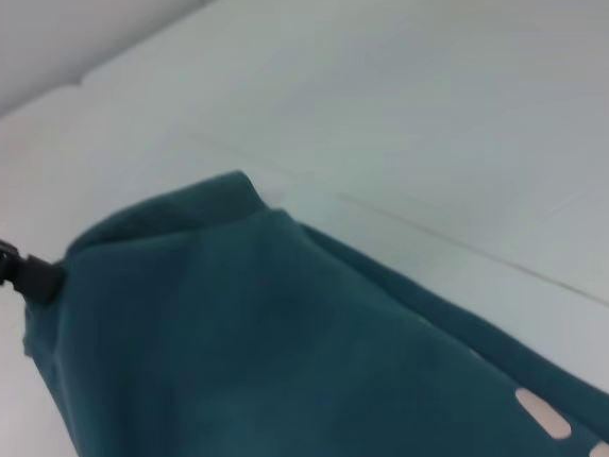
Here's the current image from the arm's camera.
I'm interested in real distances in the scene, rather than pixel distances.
Q1. Tell me how far it is between the spot at pixel x=227, y=266 and the spot at pixel x=555, y=36. No need to be exact.
A1. 43 centimeters

Q2. Tell me how far it is between the spot at pixel x=411, y=328 and the spot at pixel x=185, y=379. No need to be exact.
A2. 13 centimeters

Q3. Tell me how far it is between the spot at pixel x=401, y=188 and the spot at pixel x=115, y=185. No need to be exact.
A3. 25 centimeters

Q4. Depth reading at the spot at pixel x=227, y=266? No need to be exact.
A4. 41 centimeters

Q5. Tell me how far into the scene the spot at pixel x=555, y=36 sits, measured from the camera. No need to be exact.
A5. 63 centimeters

Q6. What's the range from the camera to the spot at pixel x=401, y=188? No need to be exact.
A6. 50 centimeters

Q7. When you look at this picture and think about how far things are from the camera, which would you say is nearer, the spot at pixel x=115, y=185 or the spot at pixel x=411, y=328?
A7. the spot at pixel x=411, y=328

Q8. Estimate the distance from the camera to the spot at pixel x=185, y=379. No need to be exact.
A8. 33 centimeters

